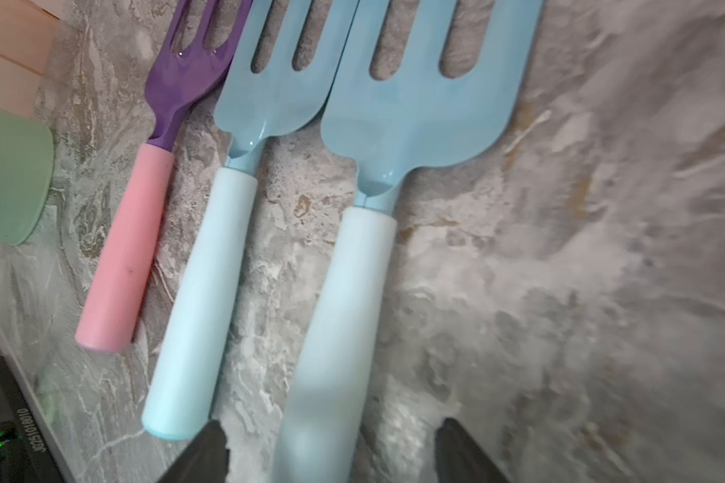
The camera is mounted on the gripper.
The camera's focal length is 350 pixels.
**Estimate how much forward motion is left before the fingertips draw even with the pink handle at pixel (108, 321). A rough figure will do.**
about 75 mm

**Does the pink handle at pixel (108, 321) appear on the right-hand side relative to the gripper?**
nope

